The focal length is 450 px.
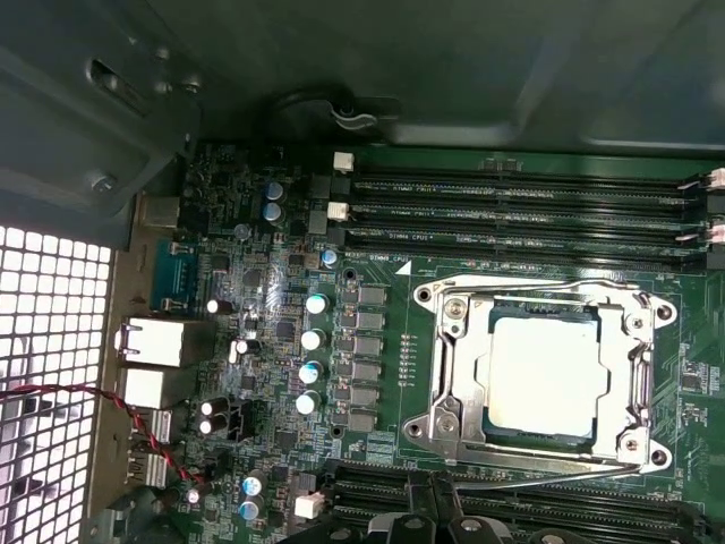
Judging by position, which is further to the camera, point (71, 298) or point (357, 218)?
point (357, 218)

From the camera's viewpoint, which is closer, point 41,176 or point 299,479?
point 41,176

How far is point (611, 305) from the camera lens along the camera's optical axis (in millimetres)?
173

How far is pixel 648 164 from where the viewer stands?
179 mm

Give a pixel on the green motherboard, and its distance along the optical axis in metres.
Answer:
(273,273), 0.197 metres

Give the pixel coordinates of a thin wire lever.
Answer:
(519,484)

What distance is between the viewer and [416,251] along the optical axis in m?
0.189

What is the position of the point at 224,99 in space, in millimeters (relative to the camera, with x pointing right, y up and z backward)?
(-51, 66, -166)

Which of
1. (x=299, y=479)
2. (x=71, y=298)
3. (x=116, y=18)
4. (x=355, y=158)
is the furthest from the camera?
(x=355, y=158)

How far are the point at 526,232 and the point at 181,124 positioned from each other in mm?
137

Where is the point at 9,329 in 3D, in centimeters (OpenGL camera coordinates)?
(-10.3, -1.5, -13.0)

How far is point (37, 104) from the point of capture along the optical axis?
0.105 m

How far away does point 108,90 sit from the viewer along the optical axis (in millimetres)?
120

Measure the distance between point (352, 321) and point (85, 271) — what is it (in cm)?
10.1

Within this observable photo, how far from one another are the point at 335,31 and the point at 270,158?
0.085 metres

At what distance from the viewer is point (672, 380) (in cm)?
17.4

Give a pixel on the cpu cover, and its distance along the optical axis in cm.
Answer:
(455, 364), 17.9 cm

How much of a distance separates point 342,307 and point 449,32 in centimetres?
11.1

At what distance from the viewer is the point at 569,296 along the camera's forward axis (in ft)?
0.583

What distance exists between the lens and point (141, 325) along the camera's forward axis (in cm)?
17.2
